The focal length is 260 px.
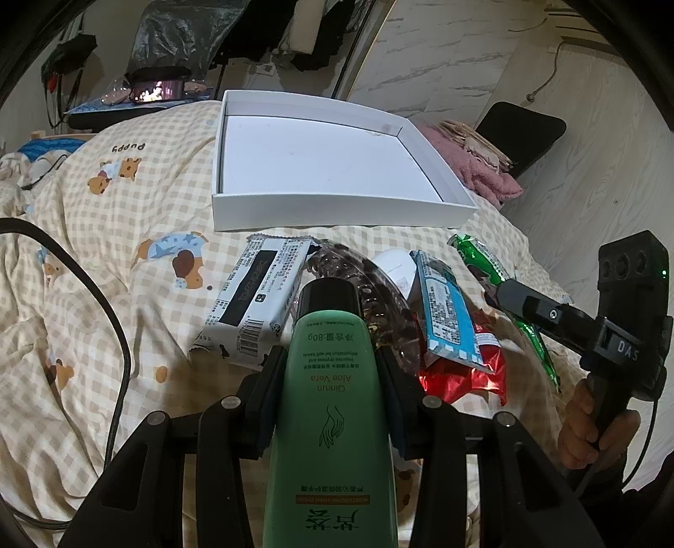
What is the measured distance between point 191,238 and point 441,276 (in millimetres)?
189

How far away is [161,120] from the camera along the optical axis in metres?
0.23

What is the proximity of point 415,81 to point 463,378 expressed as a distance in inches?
52.31

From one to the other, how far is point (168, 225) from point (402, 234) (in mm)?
211

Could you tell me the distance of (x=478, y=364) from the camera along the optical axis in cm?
12.1

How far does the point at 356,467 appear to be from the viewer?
6.5 centimetres

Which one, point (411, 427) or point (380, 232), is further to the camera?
point (380, 232)

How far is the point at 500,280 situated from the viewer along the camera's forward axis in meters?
0.13

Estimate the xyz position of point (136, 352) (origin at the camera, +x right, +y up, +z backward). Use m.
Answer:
(-0.114, -0.038, -0.117)

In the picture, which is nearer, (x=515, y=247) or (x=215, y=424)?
(x=215, y=424)

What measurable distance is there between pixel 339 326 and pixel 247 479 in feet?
0.30

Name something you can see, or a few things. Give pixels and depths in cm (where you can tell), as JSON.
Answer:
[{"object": "red packet", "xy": [464, 375], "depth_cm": 14.3}, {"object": "black cable", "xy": [113, 316]}, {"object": "shallow white box", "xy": [316, 169], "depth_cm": 24.6}, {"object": "blue packet", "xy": [447, 312], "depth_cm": 14.2}, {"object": "black-and-white packet", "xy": [257, 295], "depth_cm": 14.5}]

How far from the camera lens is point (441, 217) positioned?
0.24 metres

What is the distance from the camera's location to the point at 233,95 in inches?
8.91

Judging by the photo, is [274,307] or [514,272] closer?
[274,307]

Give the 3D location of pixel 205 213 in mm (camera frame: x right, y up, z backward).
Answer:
(-102, 61, -189)

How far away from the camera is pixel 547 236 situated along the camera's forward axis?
621mm

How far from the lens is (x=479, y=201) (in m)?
0.35
